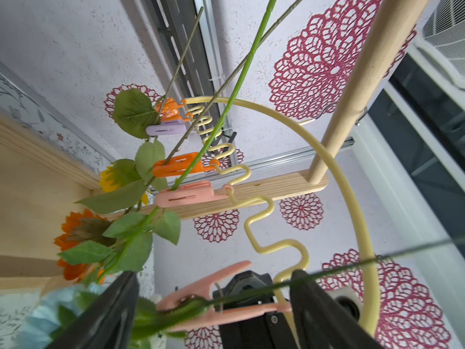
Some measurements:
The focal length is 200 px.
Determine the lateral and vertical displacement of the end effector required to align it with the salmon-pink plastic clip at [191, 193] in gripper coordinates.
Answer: It's 2.8 cm left and 3.1 cm down.
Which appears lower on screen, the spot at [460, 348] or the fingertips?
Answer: The spot at [460, 348] is lower in the photo.
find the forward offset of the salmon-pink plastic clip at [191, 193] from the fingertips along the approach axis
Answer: Roughly 11.5 cm.
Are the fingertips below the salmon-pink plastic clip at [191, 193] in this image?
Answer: Yes.
